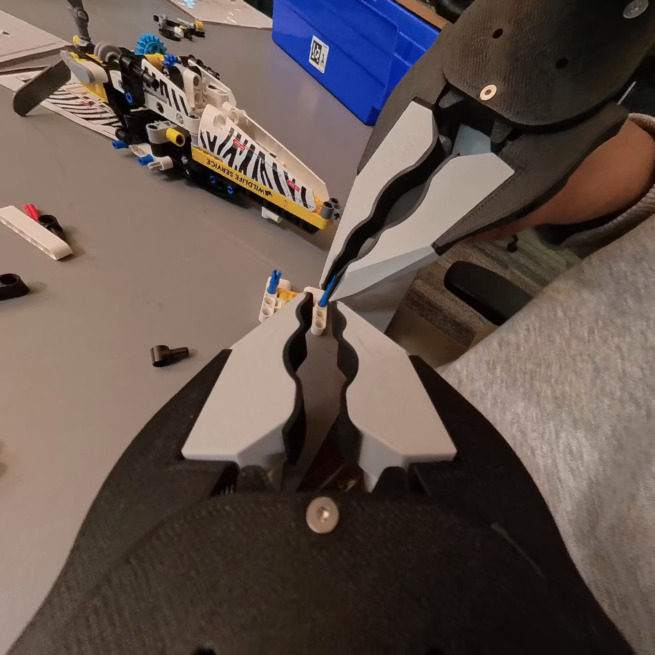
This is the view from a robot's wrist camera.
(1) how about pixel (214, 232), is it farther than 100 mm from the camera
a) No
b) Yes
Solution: b
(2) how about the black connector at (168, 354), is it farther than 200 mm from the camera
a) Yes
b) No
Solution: b
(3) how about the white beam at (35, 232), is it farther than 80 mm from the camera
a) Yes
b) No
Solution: a
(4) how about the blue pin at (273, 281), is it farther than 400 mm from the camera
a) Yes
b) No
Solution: b
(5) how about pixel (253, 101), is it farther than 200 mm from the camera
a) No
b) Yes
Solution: b
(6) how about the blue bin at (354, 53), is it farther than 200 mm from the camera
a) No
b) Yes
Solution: b
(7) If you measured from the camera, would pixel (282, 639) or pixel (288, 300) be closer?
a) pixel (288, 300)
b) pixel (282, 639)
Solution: b
